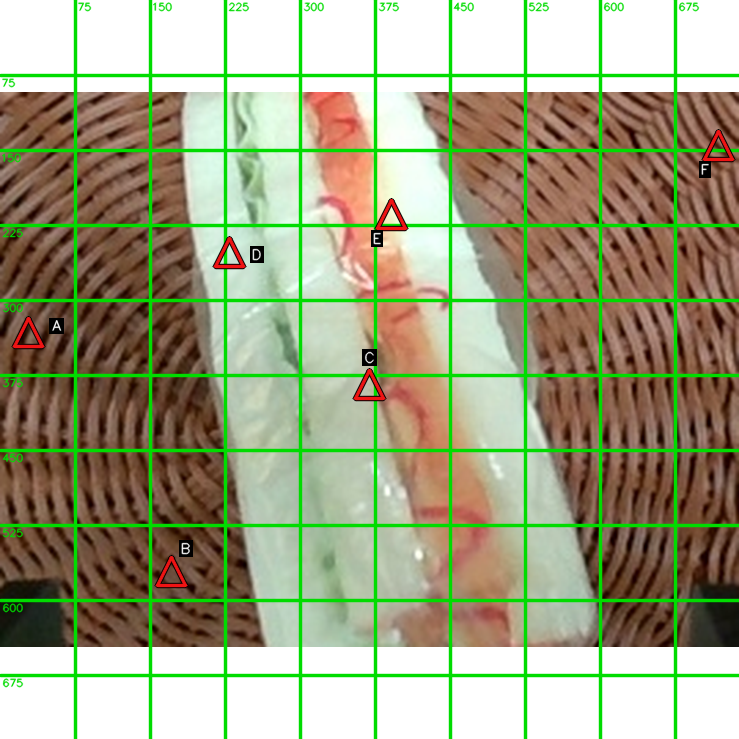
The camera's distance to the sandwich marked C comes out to 17.1 centimeters.
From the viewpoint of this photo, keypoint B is 28.1 centimeters away.
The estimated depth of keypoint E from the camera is 17.9 centimeters.
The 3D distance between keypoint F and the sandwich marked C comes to 11.2 centimeters.
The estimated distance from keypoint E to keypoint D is 3.0 centimeters.
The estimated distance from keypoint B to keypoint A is 7.0 centimeters.
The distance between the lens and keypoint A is 27.1 centimeters.
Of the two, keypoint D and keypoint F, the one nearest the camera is keypoint D.
